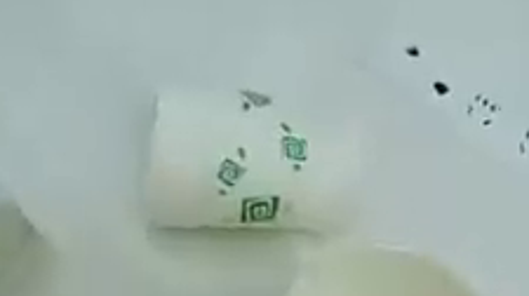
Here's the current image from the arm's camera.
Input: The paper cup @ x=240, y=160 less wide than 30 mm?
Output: no
